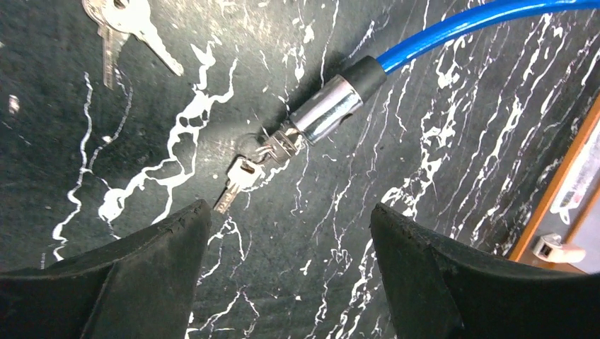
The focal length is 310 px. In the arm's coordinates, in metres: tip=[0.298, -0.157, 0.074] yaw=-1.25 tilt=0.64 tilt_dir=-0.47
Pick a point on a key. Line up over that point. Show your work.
Key: pixel (244, 173)
Where the gripper would land: (247, 165)
Error right in the picture ≈ -0.002 m
Error up in the picture ≈ -0.006 m
Picture right, in the arm's axes = (cos(yaw), sin(yaw)) = (cos(-1.25), sin(-1.25)) = (0.315, -0.949)
Picture up, in the arm's axes = (-sin(yaw), cos(yaw)) = (0.949, 0.315)
Move = error right × picture right + error up × picture up = -0.002 × (0.315, -0.949) + (-0.006) × (0.949, 0.315) = (-0.006, 0.000) m
Goal = tip + move = (0.298, -0.157) + (-0.006, 0.000) = (0.292, -0.157) m
Distance to move = √((-0.006)² + 0.000²) = 0.006 m
Lined up already (within 0.02 m)? 0.006 < 0.02, so yes
